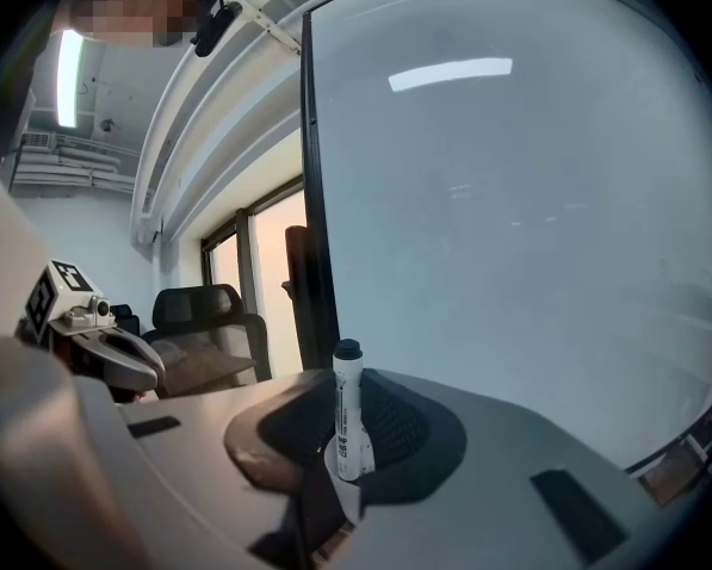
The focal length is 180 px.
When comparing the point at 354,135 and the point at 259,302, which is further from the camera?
the point at 259,302

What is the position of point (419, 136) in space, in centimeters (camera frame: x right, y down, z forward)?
(4.8, -11.1, 10.8)

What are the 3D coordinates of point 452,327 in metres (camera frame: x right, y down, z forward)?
(0.065, 0.028, 0.111)

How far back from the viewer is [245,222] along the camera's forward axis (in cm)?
126.8

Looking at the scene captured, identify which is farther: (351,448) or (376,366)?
(376,366)

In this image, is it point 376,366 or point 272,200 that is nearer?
point 376,366

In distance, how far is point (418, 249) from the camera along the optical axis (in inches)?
4.63

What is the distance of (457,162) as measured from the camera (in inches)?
3.96

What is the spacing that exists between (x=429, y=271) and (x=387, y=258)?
0.031 m

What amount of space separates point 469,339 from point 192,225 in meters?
2.053

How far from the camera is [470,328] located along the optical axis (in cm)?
10.6

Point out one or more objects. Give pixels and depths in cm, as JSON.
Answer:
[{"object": "dark cap", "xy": [347, 349], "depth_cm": 9.8}]

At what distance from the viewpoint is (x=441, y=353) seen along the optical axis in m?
0.115

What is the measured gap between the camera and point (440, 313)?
11.4cm

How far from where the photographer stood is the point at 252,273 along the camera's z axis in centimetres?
131.5

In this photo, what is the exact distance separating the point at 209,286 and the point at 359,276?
0.789 meters

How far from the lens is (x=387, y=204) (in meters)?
0.124

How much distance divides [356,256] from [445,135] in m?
0.114
